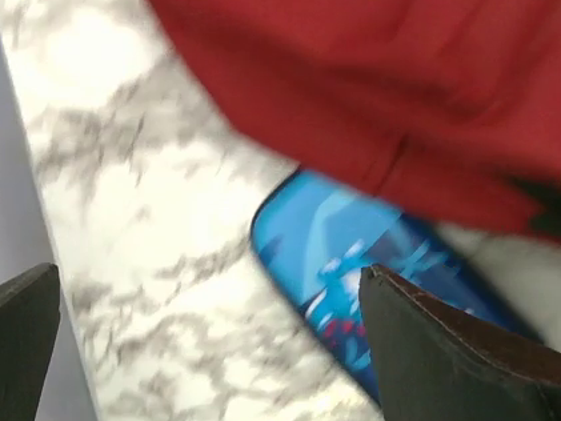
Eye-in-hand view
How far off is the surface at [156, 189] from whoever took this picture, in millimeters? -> Approximately 409 mm.
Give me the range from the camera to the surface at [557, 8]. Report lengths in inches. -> The depth is 9.4 in.
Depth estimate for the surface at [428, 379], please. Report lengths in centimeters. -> It's about 10.2 cm away.
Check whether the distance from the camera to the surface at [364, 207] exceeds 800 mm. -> nope
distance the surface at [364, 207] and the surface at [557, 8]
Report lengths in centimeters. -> 14.8 cm
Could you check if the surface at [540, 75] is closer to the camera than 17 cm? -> nope
